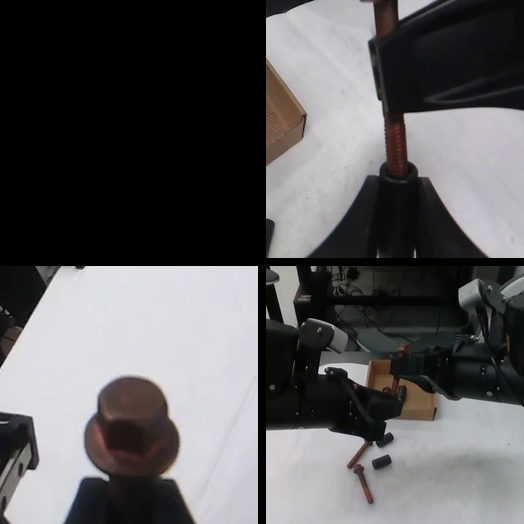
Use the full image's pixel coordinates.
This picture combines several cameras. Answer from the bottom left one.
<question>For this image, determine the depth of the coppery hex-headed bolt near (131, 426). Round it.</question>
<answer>It's 9 cm away.</answer>
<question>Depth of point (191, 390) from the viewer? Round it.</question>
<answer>I'd estimate 48 cm.</answer>
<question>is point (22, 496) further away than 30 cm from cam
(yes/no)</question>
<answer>yes</answer>
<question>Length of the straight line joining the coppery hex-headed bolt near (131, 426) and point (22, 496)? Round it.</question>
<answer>That's roughly 48 cm.</answer>
